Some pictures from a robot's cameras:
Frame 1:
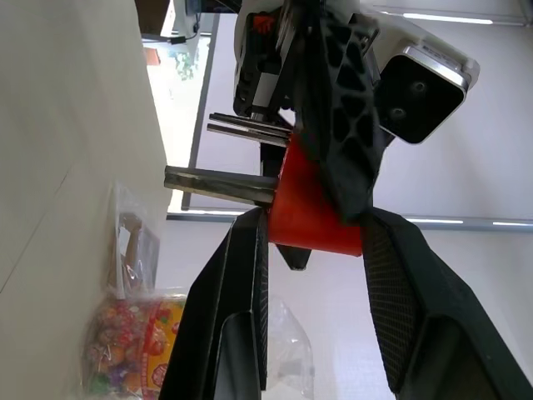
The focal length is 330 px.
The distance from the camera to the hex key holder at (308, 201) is 94 millimeters.
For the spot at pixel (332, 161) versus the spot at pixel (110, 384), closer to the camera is the spot at pixel (332, 161).
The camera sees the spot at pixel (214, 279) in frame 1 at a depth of 67 millimeters.
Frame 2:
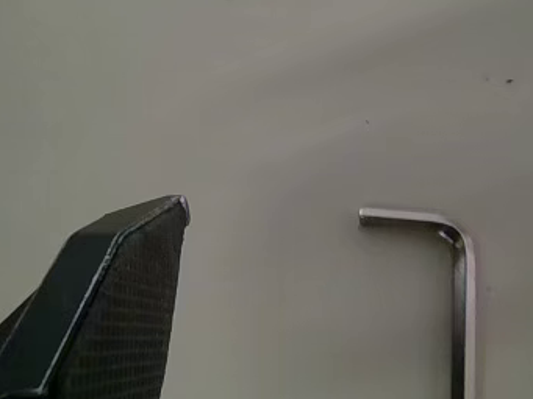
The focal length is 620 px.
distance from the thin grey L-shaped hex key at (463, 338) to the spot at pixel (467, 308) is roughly 7 millimeters
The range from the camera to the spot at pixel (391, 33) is 162 millimeters.
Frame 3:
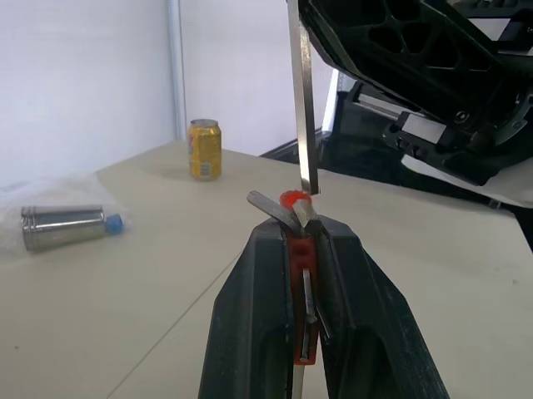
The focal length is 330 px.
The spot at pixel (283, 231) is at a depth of 81 millimeters.
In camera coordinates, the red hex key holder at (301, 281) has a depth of 76 millimeters.
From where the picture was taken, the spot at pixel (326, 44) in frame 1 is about 98 millimeters away.
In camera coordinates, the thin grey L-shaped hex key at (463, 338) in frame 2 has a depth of 134 millimeters.
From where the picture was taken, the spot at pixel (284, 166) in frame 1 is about 99 millimeters away.
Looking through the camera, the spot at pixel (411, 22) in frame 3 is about 81 millimeters away.
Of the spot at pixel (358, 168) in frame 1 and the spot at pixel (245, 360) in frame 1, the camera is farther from the spot at pixel (358, 168) in frame 1.
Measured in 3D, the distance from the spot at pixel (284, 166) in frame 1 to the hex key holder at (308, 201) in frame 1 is 13 millimeters.
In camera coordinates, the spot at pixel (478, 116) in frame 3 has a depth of 102 millimeters.
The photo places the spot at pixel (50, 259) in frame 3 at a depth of 416 millimeters.
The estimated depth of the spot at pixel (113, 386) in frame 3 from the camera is 272 millimeters.
